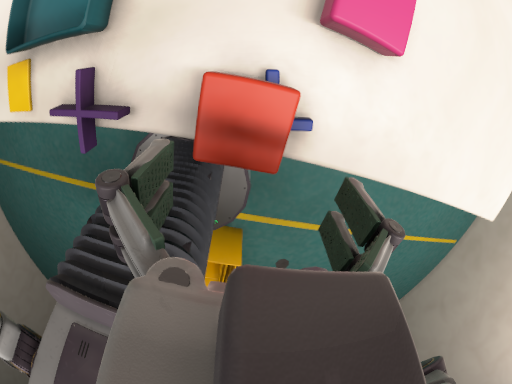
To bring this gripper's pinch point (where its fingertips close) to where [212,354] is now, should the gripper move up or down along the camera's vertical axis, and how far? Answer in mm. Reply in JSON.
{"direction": "down", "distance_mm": 33}

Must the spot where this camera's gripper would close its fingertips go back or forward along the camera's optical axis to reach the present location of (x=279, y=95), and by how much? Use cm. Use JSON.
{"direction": "forward", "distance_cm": 3.0}

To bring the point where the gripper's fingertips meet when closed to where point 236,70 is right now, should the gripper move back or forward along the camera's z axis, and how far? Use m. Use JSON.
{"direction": "forward", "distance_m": 0.052}

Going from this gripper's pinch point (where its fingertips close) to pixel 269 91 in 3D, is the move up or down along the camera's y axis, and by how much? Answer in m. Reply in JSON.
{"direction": "up", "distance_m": 0.087}

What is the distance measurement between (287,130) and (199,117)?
0.083 m

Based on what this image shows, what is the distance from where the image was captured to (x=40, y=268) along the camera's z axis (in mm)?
2098

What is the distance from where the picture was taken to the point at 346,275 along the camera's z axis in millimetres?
31

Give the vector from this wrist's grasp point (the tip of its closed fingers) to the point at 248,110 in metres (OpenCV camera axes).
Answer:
(-0.007, -0.072, 0.037)

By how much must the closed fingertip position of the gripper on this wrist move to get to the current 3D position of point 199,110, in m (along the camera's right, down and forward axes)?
(-0.051, -0.073, 0.035)

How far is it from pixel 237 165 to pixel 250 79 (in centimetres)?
8.5

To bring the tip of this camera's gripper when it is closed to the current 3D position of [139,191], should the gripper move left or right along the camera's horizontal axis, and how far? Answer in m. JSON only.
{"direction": "left", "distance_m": 0.052}

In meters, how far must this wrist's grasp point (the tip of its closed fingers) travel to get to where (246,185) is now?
0.776

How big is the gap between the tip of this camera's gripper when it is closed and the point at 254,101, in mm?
85

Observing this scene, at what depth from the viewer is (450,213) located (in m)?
1.460

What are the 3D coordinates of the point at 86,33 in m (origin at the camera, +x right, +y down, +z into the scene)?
(-0.201, -0.188, 0.129)

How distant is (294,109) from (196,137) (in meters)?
0.095

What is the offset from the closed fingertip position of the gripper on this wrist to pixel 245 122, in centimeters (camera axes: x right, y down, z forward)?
(-0.9, -6.3, 4.3)

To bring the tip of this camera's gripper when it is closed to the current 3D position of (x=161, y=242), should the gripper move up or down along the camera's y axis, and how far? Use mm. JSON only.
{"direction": "down", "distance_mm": 16}

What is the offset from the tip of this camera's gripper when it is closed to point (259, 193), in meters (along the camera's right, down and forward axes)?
(0.021, 0.010, 1.115)

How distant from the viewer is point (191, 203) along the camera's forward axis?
48.0 centimetres
